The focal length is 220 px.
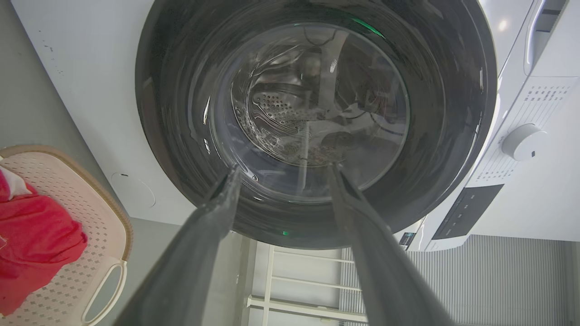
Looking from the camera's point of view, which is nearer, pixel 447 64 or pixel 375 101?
pixel 447 64

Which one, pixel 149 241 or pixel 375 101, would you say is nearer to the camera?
pixel 375 101

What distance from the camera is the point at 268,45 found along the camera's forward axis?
30.3 cm

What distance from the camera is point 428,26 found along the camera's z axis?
0.241 metres

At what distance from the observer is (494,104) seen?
0.266 m

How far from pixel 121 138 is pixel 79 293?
300 millimetres

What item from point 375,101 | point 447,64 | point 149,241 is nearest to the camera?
point 447,64

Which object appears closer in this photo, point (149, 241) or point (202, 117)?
point (202, 117)

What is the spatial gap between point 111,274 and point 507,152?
0.789 metres

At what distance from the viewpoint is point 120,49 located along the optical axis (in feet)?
1.098

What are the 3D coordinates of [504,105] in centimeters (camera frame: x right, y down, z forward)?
(32.4, -7.7, 32.3)

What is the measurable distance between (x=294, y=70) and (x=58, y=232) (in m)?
0.512

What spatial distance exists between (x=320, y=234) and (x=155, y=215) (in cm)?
41.9

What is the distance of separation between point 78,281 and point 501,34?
783 millimetres

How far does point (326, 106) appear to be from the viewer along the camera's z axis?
1.261ft

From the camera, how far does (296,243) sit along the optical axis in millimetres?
449

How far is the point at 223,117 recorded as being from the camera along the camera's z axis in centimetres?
38.1

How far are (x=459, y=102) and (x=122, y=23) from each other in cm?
48.1

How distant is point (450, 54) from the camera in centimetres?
25.2

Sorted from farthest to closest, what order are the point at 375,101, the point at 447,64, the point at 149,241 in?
the point at 149,241, the point at 375,101, the point at 447,64

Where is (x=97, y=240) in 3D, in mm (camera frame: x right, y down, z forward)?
(-389, 170, 434)

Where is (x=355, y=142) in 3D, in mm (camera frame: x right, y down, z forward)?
(118, -26, 401)

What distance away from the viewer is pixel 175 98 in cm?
33.1
